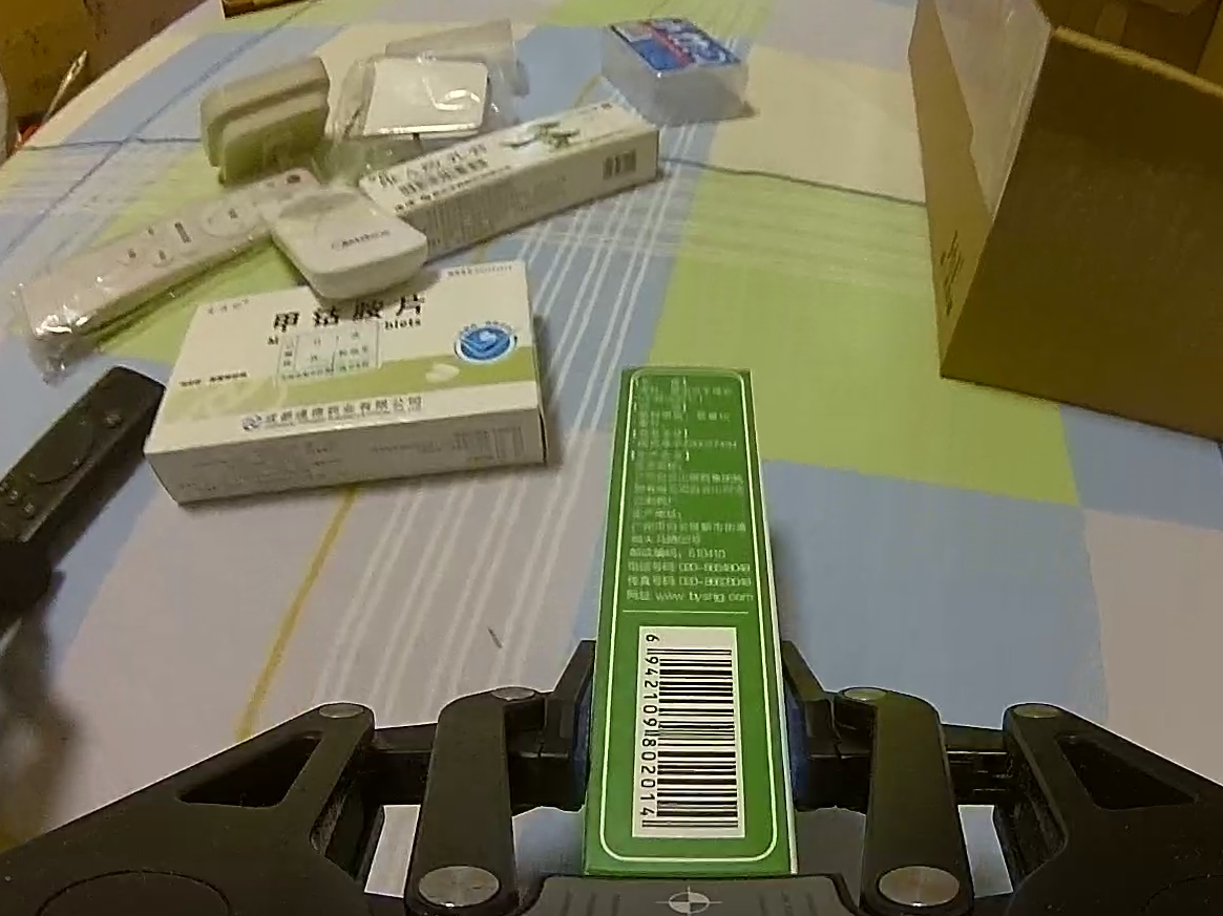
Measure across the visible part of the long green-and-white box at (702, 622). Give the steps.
Actual span ≈ 2.6 cm
Opposite edges: (600, 620), (776, 624)
Apparent span = √((776 − 600)² + (624 − 620)²) = 176 px
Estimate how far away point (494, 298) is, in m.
0.24
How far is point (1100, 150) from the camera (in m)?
0.19
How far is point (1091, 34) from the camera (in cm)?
41.7
